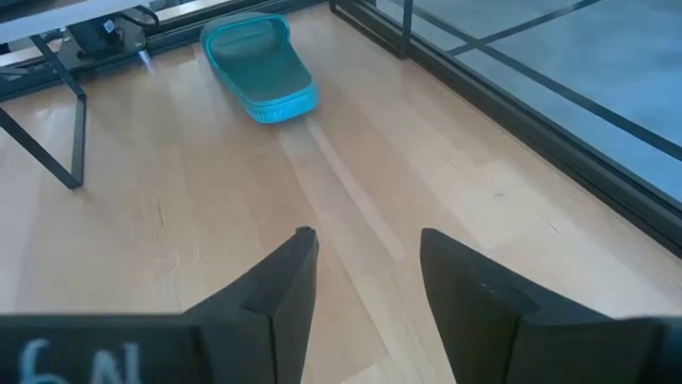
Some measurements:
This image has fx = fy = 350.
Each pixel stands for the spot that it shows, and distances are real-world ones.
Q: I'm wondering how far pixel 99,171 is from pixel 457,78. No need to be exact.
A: 0.38 metres.
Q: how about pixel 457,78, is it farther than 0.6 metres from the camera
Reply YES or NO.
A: NO.
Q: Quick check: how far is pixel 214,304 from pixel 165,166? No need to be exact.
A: 0.33 metres.
